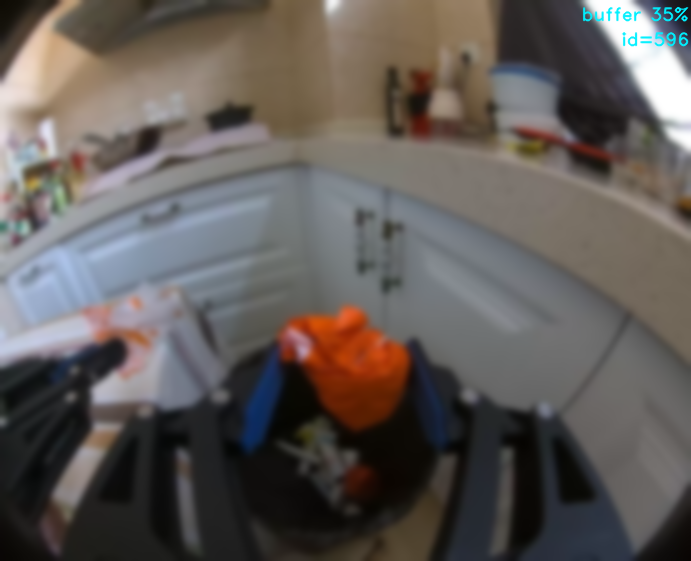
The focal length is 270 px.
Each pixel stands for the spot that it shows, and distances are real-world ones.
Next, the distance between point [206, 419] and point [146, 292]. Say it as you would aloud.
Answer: forty-three centimetres
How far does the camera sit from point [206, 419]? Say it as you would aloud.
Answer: six centimetres
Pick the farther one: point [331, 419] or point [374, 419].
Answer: point [331, 419]
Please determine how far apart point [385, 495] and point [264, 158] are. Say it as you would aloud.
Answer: seventy-four centimetres
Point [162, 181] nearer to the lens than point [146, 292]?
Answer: no
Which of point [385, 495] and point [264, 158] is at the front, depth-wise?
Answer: point [385, 495]
